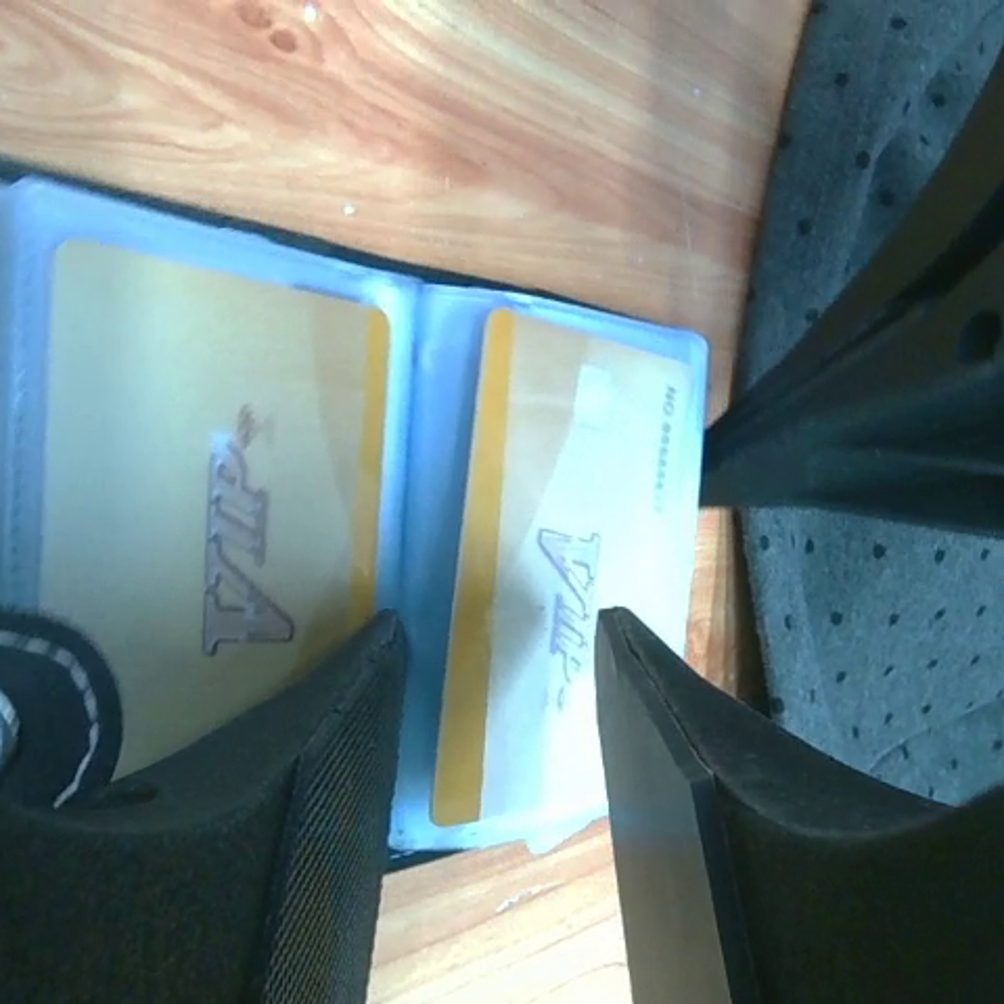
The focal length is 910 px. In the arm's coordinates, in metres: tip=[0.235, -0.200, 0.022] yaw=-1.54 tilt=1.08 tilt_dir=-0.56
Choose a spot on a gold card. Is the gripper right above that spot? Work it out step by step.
Gold card: pixel (216, 371)
Spot straight below the gripper: (494, 623)
Gap right in the image ≈ -0.048 m
Gap up in the image ≈ 0.037 m
Image right, in the arm's axes = (cos(yaw), sin(yaw)) = (cos(-1.54), sin(-1.54)) = (0.031, -1.000)
Image up, in the arm's axes = (-sin(yaw), cos(yaw)) = (1.000, 0.031)
Move = gap right × image right + gap up × image up = -0.048 × (0.031, -1.000) + 0.037 × (1.000, 0.031) = (0.036, 0.049) m
New position = tip + move = (0.235, -0.200) + (0.036, 0.049) = (0.271, -0.151) m
Length of the move = √(0.036² + 0.049²) = 0.061 m
Lined up (within 0.02 m)? 0.061 ≥ 0.02, so no
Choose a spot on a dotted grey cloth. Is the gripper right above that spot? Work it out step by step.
Dotted grey cloth: pixel (963, 649)
Spot straight below the gripper: (494, 623)
Gap right in the image ≈ 0.210 m
Gap up in the image ≈ -0.031 m
Image right, in the arm's axes = (cos(yaw), sin(yaw)) = (cos(-1.54), sin(-1.54)) = (0.031, -1.000)
Image up, in the arm's axes = (-sin(yaw), cos(yaw)) = (1.000, 0.031)
Move = gap right × image right + gap up × image up = 0.210 × (0.031, -1.000) + (-0.031) × (1.000, 0.031) = (-0.024, -0.211) m
New position = tip + move = (0.235, -0.200) + (-0.024, -0.211) = (0.211, -0.411) m
Length of the move = √((-0.024)² + (-0.211)²) = 0.212 m
Lined up (within 0.02 m)? 0.212 ≥ 0.02, so no
